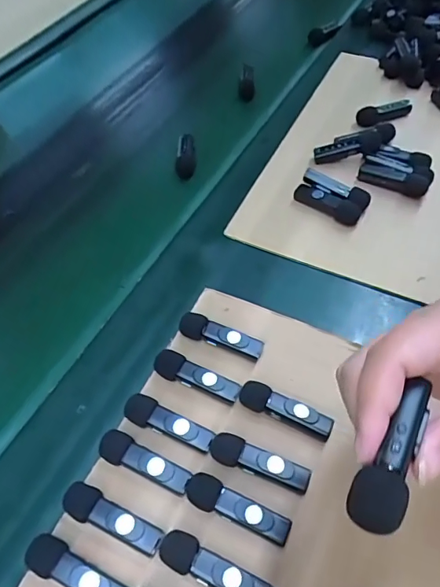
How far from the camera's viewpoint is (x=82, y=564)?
0.834 ft

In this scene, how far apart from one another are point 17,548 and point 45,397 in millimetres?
102

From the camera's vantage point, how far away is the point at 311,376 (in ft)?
1.09

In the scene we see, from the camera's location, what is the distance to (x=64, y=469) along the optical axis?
300mm

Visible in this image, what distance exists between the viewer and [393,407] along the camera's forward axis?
180 mm

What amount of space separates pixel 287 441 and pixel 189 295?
14.0cm

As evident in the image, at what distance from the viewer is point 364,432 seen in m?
0.18

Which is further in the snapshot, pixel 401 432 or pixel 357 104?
pixel 357 104

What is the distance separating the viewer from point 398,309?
1.194 ft

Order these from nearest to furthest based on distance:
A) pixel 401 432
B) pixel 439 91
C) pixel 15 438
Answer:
1. pixel 401 432
2. pixel 15 438
3. pixel 439 91

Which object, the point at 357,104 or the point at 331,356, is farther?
the point at 357,104

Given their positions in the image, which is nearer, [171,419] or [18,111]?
[171,419]

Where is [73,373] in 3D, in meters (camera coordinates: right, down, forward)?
(-0.114, 0.062, 0.351)

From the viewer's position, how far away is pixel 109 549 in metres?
0.27

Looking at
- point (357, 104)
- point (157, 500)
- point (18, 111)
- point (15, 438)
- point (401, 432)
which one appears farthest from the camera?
point (18, 111)

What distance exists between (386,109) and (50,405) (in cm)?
45.2

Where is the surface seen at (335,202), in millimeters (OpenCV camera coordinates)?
(105, -82, 411)

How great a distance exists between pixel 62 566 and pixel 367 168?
40.3cm

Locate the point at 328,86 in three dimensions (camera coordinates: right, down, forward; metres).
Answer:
(0.148, -0.281, 0.615)

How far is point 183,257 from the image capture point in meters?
0.40

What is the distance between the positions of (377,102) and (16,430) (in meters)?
0.56

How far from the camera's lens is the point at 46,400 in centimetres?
33.8
